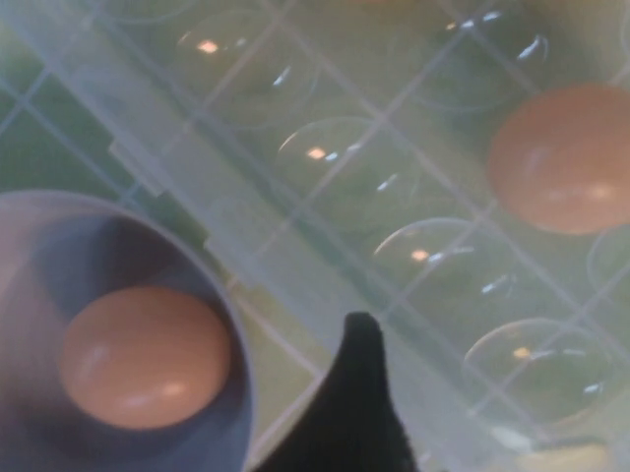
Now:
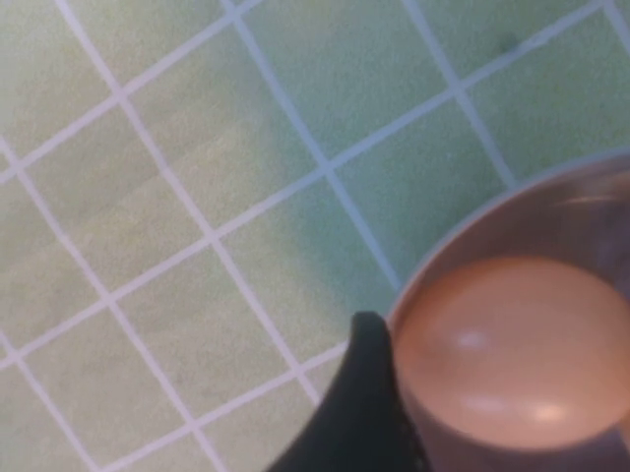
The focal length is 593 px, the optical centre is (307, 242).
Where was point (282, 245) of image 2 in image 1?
out of view
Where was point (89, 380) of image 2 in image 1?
out of view
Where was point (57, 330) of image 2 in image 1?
out of view
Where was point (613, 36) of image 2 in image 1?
[46, 125]
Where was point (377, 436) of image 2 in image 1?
on the gripper
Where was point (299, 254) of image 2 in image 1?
out of view
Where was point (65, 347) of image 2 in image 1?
out of view
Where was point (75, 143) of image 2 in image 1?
out of view
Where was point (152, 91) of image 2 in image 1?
out of view
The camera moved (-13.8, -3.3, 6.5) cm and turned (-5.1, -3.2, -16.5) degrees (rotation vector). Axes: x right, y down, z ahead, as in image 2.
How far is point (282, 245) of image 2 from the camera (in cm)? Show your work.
Match in image 1: out of view, so can't triangulate
Depth by eye ≈ 18.0 cm
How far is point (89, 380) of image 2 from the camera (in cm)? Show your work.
Match in image 1: out of view, so can't triangulate
Depth by eye ≈ 20.2 cm
